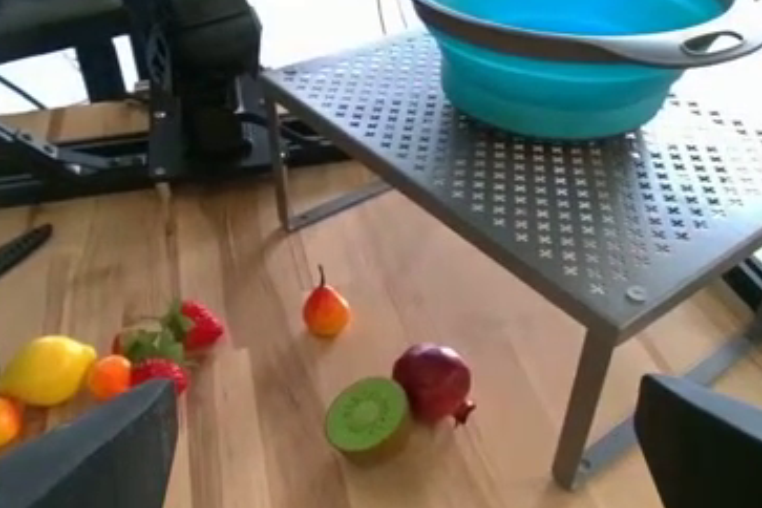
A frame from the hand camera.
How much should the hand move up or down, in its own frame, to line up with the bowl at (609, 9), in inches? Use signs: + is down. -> -2.7
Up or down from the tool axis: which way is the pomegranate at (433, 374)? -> down
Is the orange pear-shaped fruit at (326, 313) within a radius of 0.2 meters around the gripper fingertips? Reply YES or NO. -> NO
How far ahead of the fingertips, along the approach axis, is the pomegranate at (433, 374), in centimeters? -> 26.1
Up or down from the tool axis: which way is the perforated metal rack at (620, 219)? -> down
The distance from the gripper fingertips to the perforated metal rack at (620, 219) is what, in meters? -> 0.275
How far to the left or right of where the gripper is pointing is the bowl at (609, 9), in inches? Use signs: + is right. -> +6.5
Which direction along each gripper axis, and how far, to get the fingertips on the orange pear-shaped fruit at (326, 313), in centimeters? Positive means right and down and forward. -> -3.1, +13.0, +33.6
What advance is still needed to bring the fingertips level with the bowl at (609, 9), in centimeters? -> 40.9
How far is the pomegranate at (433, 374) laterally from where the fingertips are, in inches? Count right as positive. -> +1.4
